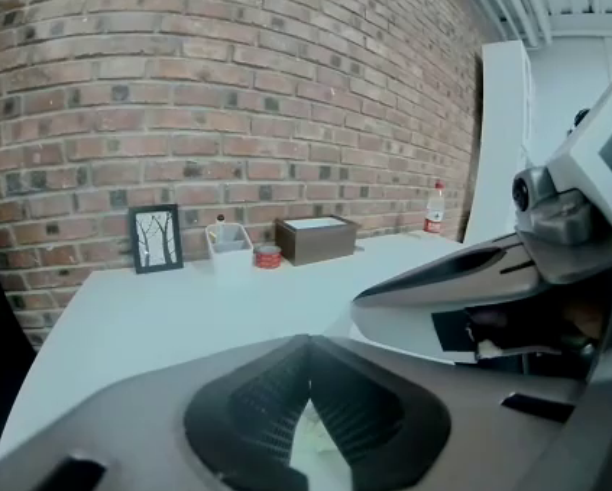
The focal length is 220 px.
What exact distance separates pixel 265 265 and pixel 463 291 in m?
0.469

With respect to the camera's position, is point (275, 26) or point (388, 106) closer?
point (275, 26)

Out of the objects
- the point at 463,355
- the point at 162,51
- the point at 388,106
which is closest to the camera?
the point at 463,355

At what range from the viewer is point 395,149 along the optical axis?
2.478 feet

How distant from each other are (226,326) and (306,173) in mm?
456

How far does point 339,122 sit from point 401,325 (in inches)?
25.73

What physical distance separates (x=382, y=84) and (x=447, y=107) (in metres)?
0.514

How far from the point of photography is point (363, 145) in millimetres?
675

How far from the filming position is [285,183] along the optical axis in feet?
1.923

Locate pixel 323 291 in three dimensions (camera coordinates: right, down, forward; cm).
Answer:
(3.5, 9.5, 44.4)

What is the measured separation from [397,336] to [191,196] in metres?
0.516

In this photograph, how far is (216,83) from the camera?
16.09 inches

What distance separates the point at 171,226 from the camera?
456mm

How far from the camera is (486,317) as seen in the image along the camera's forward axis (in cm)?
6.4

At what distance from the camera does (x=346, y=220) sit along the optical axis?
25.44 inches

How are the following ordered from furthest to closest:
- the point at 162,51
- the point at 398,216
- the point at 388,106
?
the point at 398,216
the point at 388,106
the point at 162,51

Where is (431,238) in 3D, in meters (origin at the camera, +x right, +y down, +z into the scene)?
(0.532, -0.025, 0.850)

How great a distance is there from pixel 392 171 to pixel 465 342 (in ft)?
2.722

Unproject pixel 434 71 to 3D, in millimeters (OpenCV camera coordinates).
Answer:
(597, -790, 739)

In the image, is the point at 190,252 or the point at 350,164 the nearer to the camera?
the point at 190,252

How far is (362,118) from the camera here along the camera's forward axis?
636mm

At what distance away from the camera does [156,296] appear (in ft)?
1.208

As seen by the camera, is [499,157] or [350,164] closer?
[350,164]
